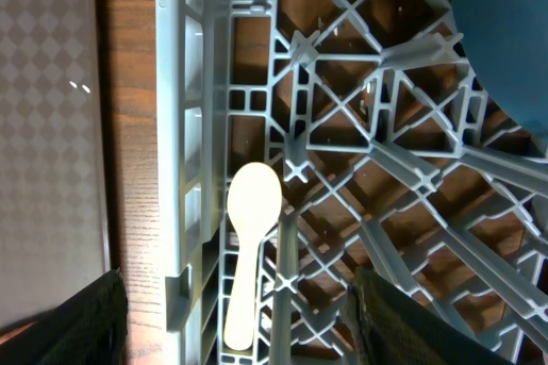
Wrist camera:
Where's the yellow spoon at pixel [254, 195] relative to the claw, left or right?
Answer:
right
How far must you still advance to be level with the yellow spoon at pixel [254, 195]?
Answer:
Estimated 11.1 centimetres.
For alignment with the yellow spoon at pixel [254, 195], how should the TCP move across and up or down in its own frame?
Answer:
It's 1.3 centimetres to the right and 2.8 centimetres down in the gripper's frame.
